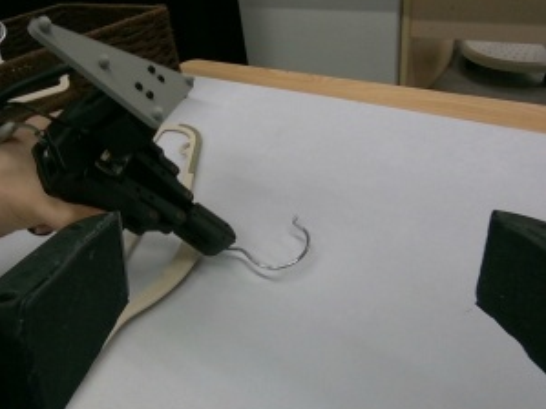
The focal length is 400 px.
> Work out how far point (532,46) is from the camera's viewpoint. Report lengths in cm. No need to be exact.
~165 centimeters
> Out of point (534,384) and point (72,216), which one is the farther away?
Point (72,216)
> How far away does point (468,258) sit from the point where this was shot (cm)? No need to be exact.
~27 centimeters
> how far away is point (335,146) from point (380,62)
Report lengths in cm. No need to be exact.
~126 centimeters
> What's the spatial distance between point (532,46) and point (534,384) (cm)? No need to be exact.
~188 centimeters
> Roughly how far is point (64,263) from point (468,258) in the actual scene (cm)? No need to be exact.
~26 centimeters
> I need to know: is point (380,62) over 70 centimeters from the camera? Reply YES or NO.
YES
